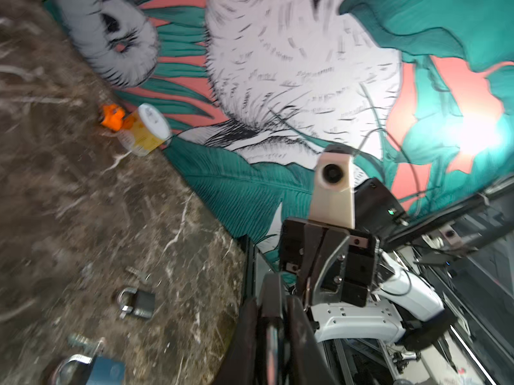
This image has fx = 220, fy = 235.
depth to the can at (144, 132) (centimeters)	41.1
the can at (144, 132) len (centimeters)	9.9
